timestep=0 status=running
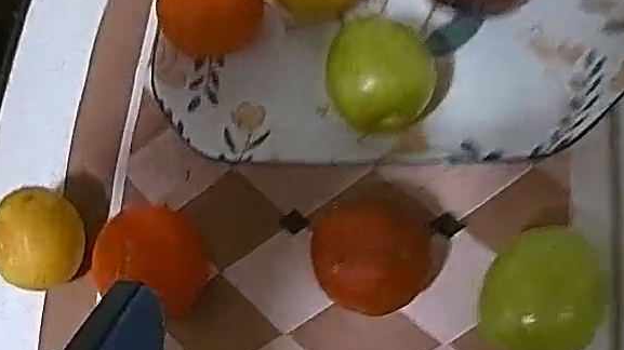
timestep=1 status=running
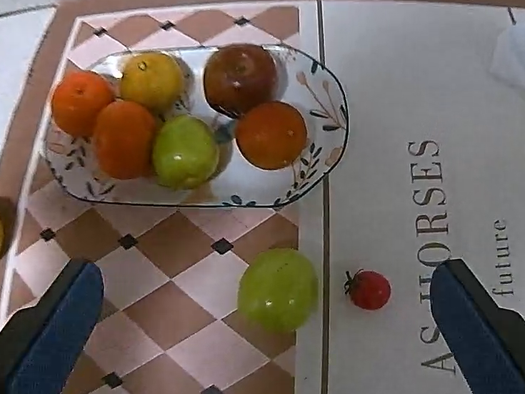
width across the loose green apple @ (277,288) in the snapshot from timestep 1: 0.055 m
